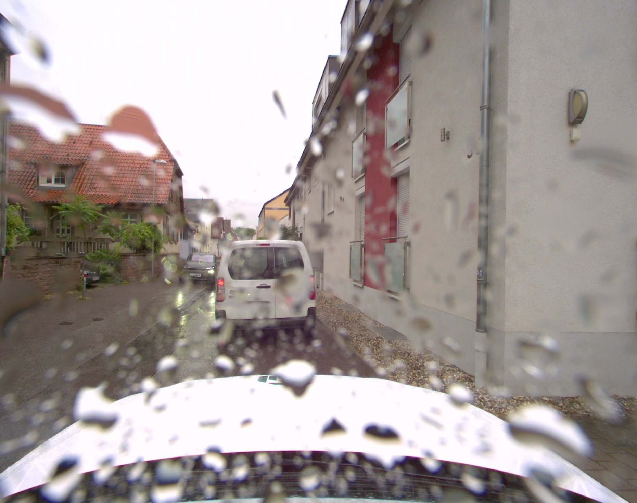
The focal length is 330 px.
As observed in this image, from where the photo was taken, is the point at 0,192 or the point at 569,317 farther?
the point at 0,192

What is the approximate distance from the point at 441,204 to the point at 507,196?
48.8 inches

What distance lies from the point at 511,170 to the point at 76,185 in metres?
21.1

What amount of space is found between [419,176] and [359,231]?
12.8 ft

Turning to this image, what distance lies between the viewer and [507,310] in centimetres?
396

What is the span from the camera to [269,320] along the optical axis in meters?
5.48

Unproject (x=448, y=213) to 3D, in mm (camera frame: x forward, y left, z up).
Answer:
(4960, -1816, 536)

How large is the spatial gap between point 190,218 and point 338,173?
44.3m

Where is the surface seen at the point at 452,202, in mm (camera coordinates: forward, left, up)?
(4904, -1838, 678)

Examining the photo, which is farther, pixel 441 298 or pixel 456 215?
pixel 441 298

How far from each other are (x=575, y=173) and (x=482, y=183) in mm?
982

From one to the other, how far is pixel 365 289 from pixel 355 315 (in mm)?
727

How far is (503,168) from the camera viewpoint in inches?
156

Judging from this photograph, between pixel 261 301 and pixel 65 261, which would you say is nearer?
pixel 261 301

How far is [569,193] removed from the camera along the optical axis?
4.10 m

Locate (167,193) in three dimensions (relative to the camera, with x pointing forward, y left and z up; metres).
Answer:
(18.85, 9.05, 3.41)

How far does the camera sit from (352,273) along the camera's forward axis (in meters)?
9.53

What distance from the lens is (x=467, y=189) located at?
181 inches

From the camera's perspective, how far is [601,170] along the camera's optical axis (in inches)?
164

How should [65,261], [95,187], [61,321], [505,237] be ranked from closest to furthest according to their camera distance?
1. [505,237]
2. [61,321]
3. [65,261]
4. [95,187]

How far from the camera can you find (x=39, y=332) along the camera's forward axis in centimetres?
563

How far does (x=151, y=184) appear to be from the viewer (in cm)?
1896

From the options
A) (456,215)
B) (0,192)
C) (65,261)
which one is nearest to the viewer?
(456,215)
